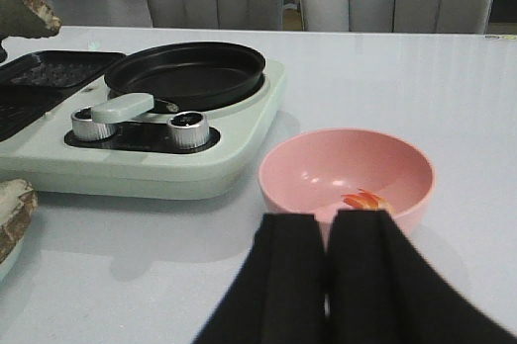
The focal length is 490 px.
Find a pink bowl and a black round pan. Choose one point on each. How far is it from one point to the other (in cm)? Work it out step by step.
Pink bowl: pixel (318, 166), depth ~ 42.0 cm
Black round pan: pixel (194, 76), depth ~ 55.5 cm
Offset across the image ~ 16.5 cm
Depth offset = 55.5 - 42.0 = 13.5 cm
Straight-line distance = sqrt(offset across the image**2 + depth offset**2) = sqrt(16.5**2 + 13.5**2) = 21.3 cm
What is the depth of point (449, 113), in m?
0.588
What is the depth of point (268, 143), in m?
0.522
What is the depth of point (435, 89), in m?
0.655
